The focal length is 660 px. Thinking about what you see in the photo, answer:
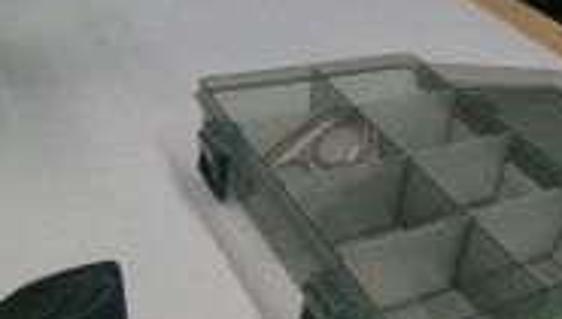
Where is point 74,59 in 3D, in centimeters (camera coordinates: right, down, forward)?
(-12.7, -6.1, 45.7)

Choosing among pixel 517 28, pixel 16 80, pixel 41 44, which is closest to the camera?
pixel 16 80

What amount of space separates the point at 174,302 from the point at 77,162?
0.116m

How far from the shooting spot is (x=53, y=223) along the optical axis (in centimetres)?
31.5

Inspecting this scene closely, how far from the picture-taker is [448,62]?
19.39 inches

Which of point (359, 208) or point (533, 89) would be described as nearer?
point (359, 208)

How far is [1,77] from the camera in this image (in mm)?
429

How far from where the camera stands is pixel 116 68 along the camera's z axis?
450mm

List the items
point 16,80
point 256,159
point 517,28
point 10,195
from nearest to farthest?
point 256,159
point 10,195
point 16,80
point 517,28

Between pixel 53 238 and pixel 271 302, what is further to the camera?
pixel 53 238

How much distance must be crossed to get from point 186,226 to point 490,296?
5.61 inches

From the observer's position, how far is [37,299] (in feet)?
0.257

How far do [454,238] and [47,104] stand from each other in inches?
9.97

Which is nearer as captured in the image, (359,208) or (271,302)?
(271,302)

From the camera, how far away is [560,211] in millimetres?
283

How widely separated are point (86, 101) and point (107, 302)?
1.130 ft

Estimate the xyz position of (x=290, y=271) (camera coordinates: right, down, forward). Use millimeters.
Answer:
(5, 49, 285)

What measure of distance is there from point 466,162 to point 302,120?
82 millimetres

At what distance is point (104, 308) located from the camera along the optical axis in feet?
0.261

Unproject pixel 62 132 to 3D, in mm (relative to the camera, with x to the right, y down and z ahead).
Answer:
(-114, -13, 381)

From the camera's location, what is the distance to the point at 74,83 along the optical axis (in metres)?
0.428

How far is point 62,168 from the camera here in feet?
1.153

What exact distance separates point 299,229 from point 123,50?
262 mm
